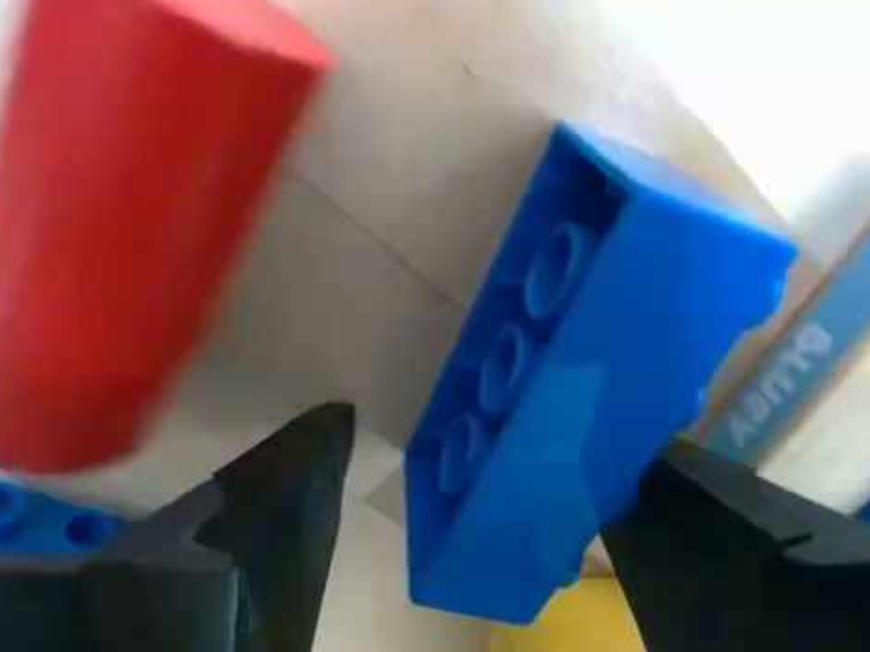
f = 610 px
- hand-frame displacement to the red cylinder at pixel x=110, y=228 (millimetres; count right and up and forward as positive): -42, +43, -33
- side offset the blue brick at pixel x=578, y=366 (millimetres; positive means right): +9
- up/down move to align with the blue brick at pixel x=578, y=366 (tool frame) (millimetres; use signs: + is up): +27
